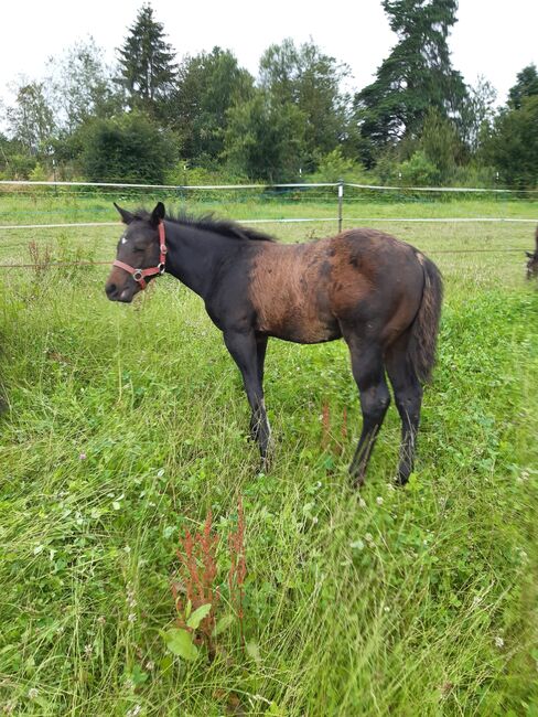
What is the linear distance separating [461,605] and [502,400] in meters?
2.02

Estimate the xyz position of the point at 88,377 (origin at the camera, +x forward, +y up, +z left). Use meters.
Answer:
(4.01, -0.18, 1.64)

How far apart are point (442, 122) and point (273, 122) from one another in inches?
541

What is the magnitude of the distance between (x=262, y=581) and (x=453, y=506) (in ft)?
3.68

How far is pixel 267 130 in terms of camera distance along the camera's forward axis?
25.1 meters

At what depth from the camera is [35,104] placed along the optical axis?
97.2 feet

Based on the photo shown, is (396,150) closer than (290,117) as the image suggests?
No

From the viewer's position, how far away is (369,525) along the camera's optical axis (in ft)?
7.33

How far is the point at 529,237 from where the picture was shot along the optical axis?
13141mm

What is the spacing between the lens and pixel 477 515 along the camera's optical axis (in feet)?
7.57

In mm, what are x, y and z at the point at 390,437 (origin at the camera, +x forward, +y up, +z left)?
(3266, -583, -902)

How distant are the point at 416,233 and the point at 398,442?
11451 mm

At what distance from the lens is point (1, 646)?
177 cm

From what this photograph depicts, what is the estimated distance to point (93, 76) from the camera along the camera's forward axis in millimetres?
31469

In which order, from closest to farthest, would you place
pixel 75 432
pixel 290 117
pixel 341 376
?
pixel 75 432
pixel 341 376
pixel 290 117

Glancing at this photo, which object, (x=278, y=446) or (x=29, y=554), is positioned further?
(x=278, y=446)

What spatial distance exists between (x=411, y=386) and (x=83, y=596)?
89.9 inches

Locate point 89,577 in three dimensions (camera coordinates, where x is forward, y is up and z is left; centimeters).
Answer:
(202, -100, 82)

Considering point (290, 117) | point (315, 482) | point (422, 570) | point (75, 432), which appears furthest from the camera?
point (290, 117)

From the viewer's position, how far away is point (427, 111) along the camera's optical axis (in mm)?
36438

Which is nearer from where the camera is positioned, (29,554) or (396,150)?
(29,554)

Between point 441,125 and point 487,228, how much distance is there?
67.4 ft

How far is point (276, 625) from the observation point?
69.5 inches
